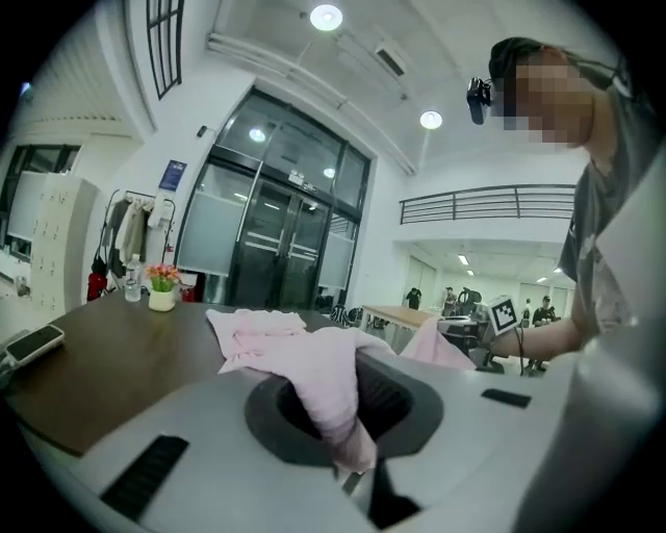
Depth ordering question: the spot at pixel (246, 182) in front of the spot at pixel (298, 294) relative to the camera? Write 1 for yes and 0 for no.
1
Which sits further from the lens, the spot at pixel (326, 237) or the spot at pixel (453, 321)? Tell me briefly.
The spot at pixel (326, 237) sits farther back.
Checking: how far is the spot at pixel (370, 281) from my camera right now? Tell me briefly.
Its depth is about 3.90 metres.
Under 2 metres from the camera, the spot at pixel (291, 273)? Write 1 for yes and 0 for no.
0
